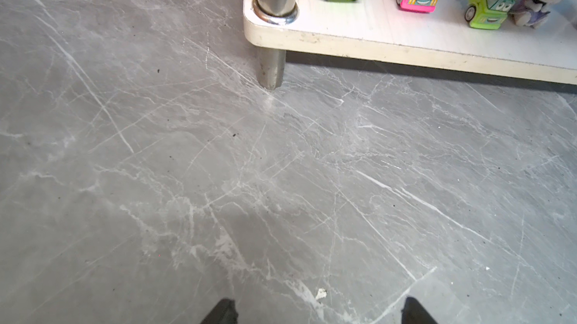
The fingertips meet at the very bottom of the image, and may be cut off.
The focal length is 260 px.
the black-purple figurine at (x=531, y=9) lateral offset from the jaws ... right 19 centimetres
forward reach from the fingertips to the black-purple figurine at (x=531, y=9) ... 20 centimetres
